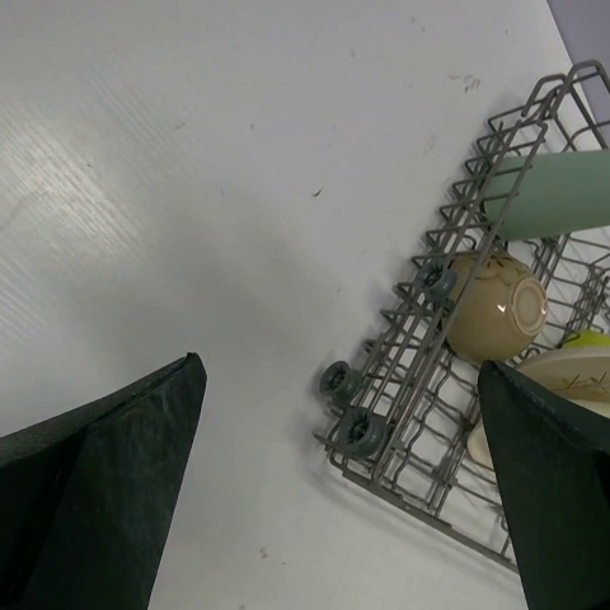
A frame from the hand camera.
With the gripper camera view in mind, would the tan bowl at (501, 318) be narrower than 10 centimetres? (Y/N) Y
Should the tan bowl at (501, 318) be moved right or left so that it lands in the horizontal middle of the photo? left
